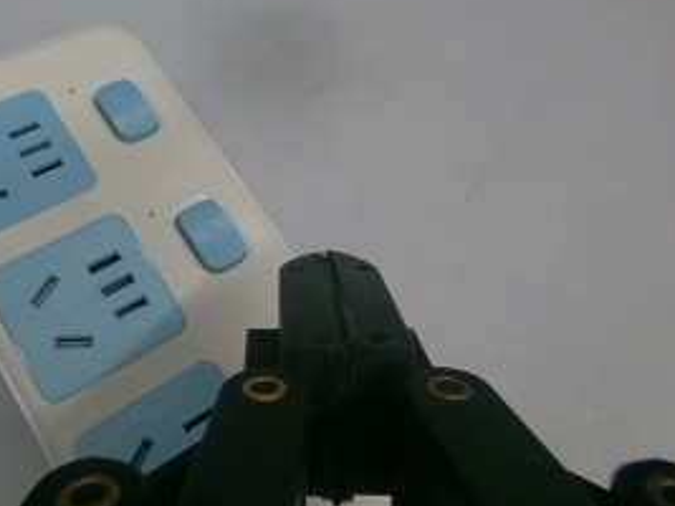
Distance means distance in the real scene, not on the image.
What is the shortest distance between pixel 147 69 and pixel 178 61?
0.043m

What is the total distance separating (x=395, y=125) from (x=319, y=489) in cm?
14.6

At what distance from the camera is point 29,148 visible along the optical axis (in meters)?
0.128

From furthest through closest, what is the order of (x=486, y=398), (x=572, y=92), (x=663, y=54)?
(x=663, y=54), (x=572, y=92), (x=486, y=398)

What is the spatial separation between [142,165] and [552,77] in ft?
0.566

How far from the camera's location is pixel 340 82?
0.663ft

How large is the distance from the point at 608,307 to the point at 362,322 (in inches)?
5.43

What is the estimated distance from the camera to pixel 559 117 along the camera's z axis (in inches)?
8.80

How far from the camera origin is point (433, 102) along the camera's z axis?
0.210m

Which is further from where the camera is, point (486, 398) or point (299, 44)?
point (299, 44)

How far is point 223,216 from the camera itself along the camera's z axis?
5.24 inches

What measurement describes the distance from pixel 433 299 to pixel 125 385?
0.325ft

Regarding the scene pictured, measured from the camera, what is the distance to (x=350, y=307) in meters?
0.088

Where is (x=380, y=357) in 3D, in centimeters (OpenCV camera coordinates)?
(0.6, 1.5, 7.9)

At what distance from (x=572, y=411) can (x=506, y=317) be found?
0.033 m

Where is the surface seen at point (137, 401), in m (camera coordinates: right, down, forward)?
(-0.042, 0.032, 0.112)

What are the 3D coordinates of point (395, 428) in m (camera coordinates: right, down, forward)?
(0.008, 0.025, 0.078)

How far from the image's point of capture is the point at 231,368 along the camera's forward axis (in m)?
0.120

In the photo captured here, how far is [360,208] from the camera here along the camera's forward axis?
0.182 meters

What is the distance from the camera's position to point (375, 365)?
0.259 feet

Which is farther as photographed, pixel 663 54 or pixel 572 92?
pixel 663 54

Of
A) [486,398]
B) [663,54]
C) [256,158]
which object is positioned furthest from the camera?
[663,54]

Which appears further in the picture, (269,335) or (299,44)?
(299,44)
